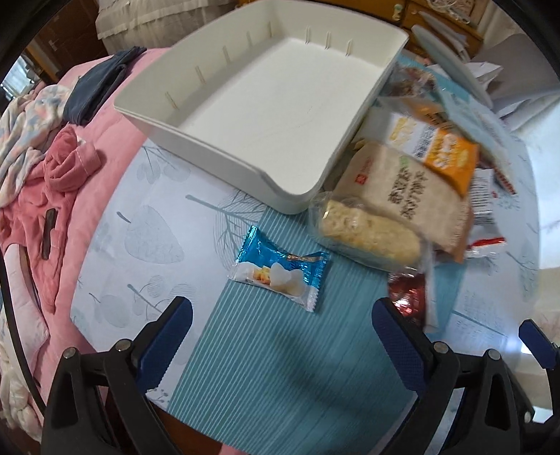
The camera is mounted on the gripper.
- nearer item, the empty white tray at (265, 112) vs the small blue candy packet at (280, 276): The small blue candy packet
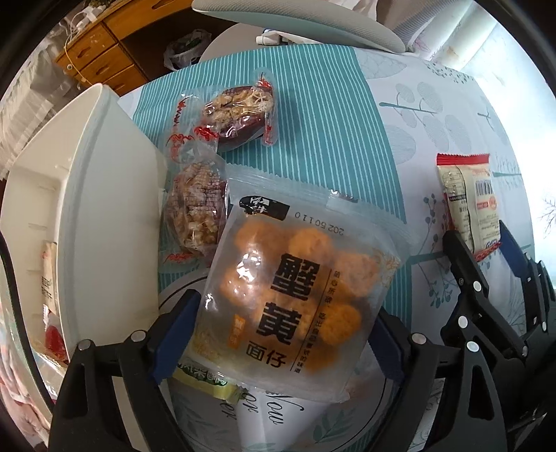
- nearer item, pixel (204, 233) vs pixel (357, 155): Pixel (204, 233)
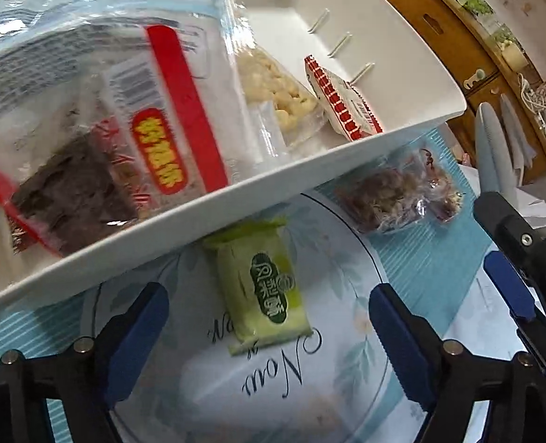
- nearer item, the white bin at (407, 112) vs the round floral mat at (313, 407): The round floral mat
